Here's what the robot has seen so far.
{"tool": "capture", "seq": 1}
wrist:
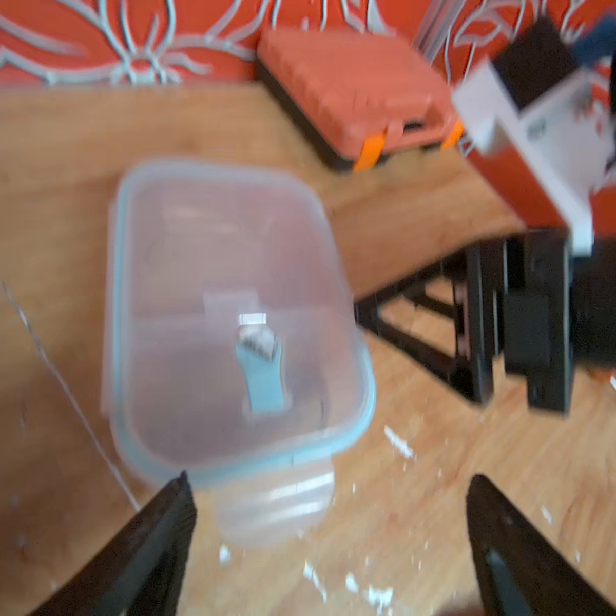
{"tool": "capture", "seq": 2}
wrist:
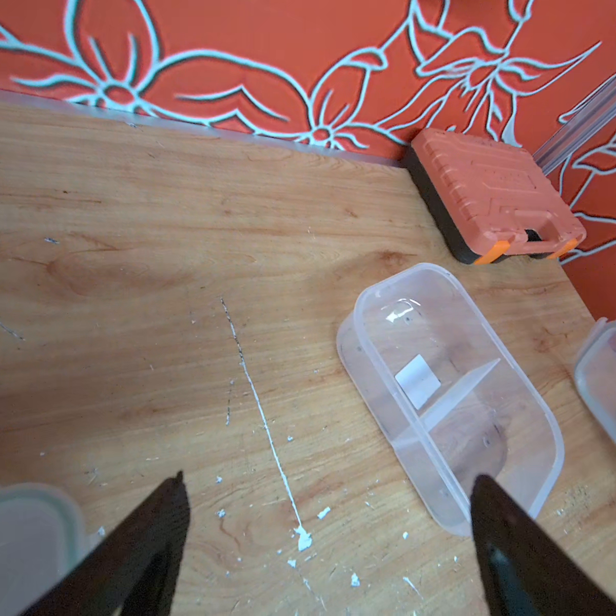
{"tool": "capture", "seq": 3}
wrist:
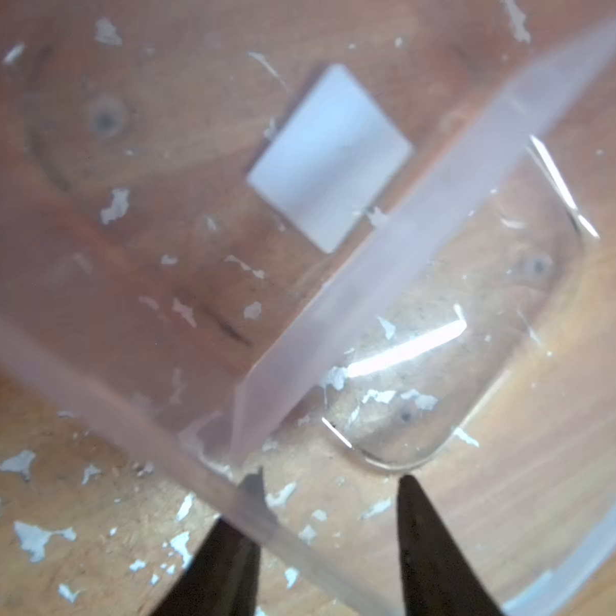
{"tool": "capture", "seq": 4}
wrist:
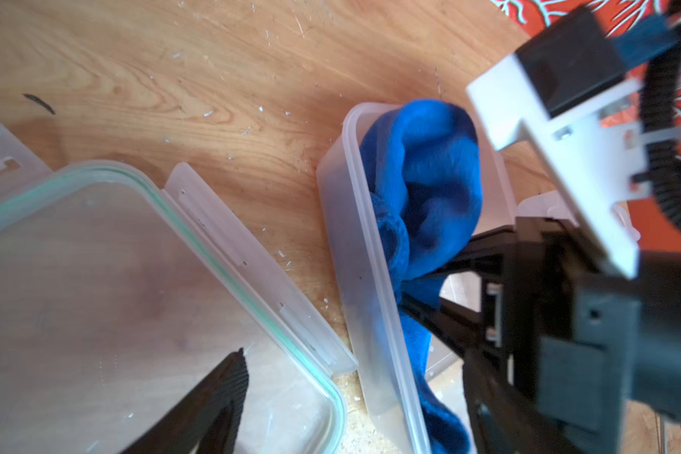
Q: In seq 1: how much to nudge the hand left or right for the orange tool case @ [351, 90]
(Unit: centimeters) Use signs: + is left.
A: -3.1
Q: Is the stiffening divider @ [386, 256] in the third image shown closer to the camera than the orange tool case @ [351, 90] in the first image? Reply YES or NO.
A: YES
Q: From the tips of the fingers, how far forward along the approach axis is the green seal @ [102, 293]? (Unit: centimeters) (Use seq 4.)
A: 2.9
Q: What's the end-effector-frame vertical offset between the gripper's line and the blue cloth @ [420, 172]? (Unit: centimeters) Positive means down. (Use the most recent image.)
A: -4.5
